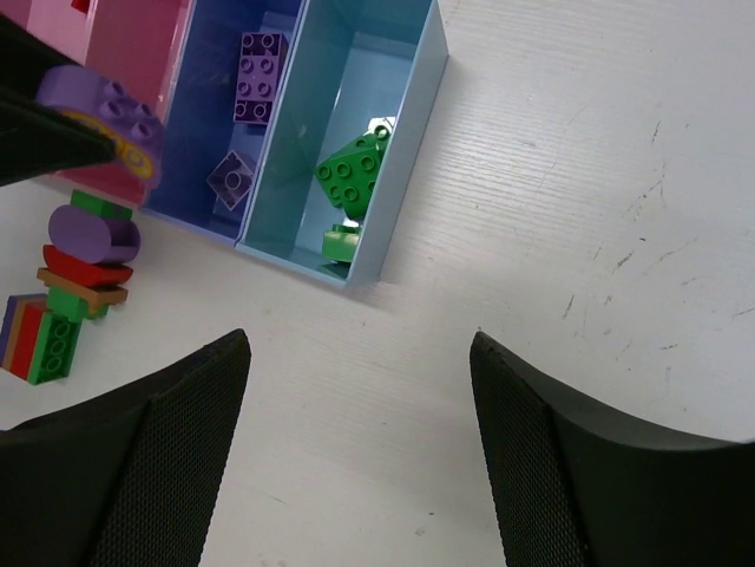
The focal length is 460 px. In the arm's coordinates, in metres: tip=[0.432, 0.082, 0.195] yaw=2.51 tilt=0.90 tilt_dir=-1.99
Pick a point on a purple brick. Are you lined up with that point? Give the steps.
Purple brick: pixel (72, 89)
Spot straight below the gripper: (436, 309)
Gap right in the picture ≈ -0.152 m
Gap up in the picture ≈ 0.109 m
Picture right, in the arm's axes = (cos(yaw), sin(yaw)) = (cos(2.51), sin(2.51)) = (-0.807, 0.590)
Picture up, in the arm's axes = (-sin(yaw), cos(yaw)) = (-0.590, -0.807)
Move = gap right · picture right + gap up · picture up = -0.152 · (-0.807, 0.590) + 0.109 · (-0.590, -0.807) = (0.058, -0.178) m
Target = tip + move = (0.432, 0.082) + (0.058, -0.178) = (0.490, -0.096) m
Distance to move = √(0.058² + (-0.178)²) = 0.187 m
Lined up (within 0.02 m)? 0.187 ≥ 0.02, so no
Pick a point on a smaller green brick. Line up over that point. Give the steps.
Smaller green brick: pixel (339, 241)
Spot straight below the gripper: (436, 309)
Gap right in the picture ≈ -0.059 m
Gap up in the picture ≈ 0.046 m
Picture right, in the arm's axes = (cos(yaw), sin(yaw)) = (cos(2.51), sin(2.51)) = (-0.807, 0.590)
Picture up, in the arm's axes = (-sin(yaw), cos(yaw)) = (-0.590, -0.807)
Move = gap right · picture right + gap up · picture up = -0.059 · (-0.807, 0.590) + 0.046 · (-0.590, -0.807) = (0.020, -0.072) m
Target = tip + move = (0.432, 0.082) + (0.020, -0.072) = (0.452, 0.010) m
Distance to move = √(0.020² + (-0.072)²) = 0.075 m
Lined up before the move (within 0.02 m)? 0.075 ≥ 0.02, so no
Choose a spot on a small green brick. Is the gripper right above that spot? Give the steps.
Small green brick: pixel (56, 339)
Spot straight below the gripper: (436, 309)
Gap right in the picture ≈ -0.322 m
Gap up in the picture ≈ -0.031 m
Picture right, in the arm's axes = (cos(yaw), sin(yaw)) = (cos(2.51), sin(2.51)) = (-0.807, 0.590)
Picture up, in the arm's axes = (-sin(yaw), cos(yaw)) = (-0.590, -0.807)
Move = gap right · picture right + gap up · picture up = -0.322 · (-0.807, 0.590) + (-0.031) · (-0.590, -0.807) = (0.278, -0.165) m
Target = tip + move = (0.432, 0.082) + (0.278, -0.165) = (0.710, -0.083) m
Distance to move = √(0.278² + (-0.165)²) = 0.323 m
Lined up (within 0.02 m)? 0.323 ≥ 0.02, so no
